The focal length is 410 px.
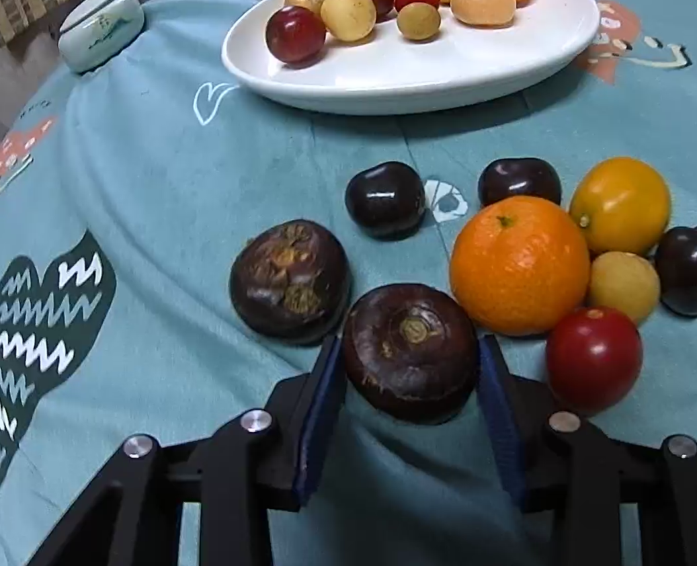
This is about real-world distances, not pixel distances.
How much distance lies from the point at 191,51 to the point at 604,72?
13.93 inches

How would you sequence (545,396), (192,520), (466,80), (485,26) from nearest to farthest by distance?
1. (545,396)
2. (192,520)
3. (466,80)
4. (485,26)

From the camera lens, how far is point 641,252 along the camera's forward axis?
0.109 m

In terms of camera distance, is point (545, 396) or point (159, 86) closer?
point (545, 396)

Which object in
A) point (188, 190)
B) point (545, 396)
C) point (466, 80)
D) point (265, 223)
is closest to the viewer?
point (545, 396)

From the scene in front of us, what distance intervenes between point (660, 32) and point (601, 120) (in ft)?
0.495

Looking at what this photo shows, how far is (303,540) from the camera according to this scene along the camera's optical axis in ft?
0.353

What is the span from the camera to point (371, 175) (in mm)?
152

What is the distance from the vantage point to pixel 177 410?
14.1 centimetres

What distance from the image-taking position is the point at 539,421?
3.11 inches

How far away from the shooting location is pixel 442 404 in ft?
0.342

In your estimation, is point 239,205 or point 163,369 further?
point 239,205

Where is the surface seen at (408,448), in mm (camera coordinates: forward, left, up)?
(116, -17, -51)

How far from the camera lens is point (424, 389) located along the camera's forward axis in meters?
0.103

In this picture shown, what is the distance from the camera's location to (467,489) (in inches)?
4.13

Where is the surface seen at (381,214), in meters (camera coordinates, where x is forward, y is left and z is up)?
(0.150, -0.012, 0.026)

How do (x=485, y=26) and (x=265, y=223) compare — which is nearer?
(x=265, y=223)

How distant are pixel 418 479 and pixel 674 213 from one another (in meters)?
0.145

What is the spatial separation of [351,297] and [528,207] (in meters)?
0.071

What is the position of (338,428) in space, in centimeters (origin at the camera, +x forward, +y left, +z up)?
(12.4, 0.4, -4.6)

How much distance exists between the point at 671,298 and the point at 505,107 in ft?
0.420

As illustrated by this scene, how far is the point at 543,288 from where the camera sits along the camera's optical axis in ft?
0.335

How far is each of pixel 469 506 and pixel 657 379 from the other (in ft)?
0.242
